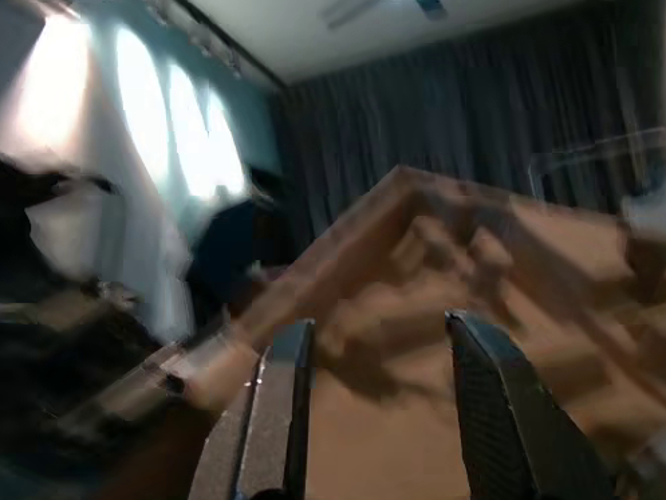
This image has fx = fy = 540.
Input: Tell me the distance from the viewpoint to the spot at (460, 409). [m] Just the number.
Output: 0.102
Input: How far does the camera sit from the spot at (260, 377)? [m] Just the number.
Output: 0.084
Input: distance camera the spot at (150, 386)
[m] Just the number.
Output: 0.210
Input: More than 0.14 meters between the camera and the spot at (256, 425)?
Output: no
